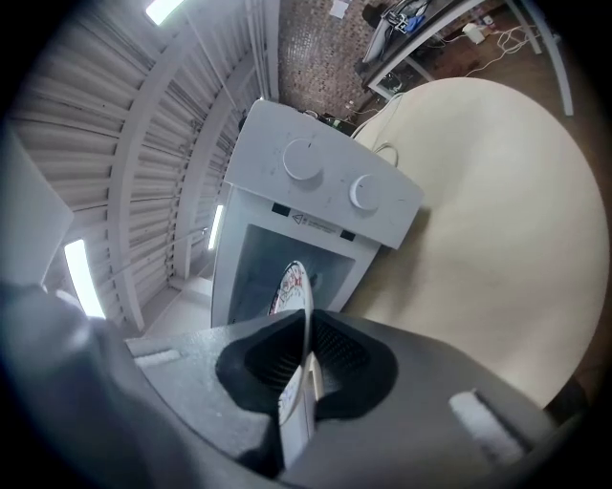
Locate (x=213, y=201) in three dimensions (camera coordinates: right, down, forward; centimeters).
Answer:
(-273.5, -112.6, 361.2)

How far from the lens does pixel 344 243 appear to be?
206mm

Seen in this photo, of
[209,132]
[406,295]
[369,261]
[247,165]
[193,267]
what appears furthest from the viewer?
[193,267]

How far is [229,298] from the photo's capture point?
0.698 ft

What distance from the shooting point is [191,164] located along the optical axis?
1.982 meters

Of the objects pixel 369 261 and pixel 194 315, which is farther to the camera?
pixel 194 315

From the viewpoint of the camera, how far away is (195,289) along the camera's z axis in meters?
2.560

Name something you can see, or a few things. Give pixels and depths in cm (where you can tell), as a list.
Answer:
- plate [293, 284]
- microwave [320, 196]: 14.9 cm

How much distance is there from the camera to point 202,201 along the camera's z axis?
2.998 metres

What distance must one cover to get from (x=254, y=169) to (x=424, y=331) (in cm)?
25.8

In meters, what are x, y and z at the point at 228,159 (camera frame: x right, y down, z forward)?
(-2.260, -2.289, 3.381)

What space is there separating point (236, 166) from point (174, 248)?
3.555 metres

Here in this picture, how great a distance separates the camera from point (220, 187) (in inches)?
145.18

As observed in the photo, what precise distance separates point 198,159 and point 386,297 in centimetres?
315.2

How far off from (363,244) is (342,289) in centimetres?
9.0

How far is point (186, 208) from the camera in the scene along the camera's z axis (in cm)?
220.3

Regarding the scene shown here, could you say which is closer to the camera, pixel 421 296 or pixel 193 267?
pixel 421 296

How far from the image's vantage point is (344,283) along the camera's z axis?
0.239 meters
